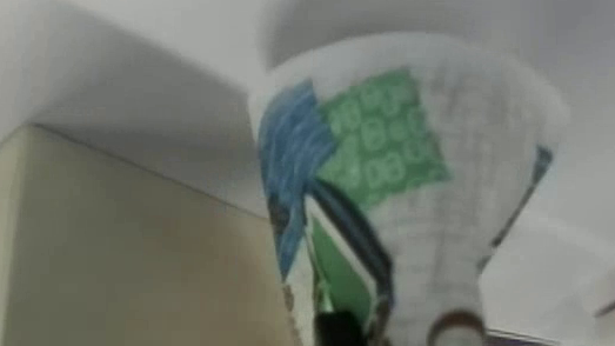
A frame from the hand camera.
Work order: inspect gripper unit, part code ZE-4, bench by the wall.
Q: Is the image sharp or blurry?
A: Blurry
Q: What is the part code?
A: ZE-4
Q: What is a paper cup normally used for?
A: It is normally used for holding drinks.
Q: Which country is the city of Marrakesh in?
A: Marrakesh is in Morocco.
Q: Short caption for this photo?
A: Close-up of a patterned object
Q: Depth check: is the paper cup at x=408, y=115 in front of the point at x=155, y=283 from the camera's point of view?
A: yep
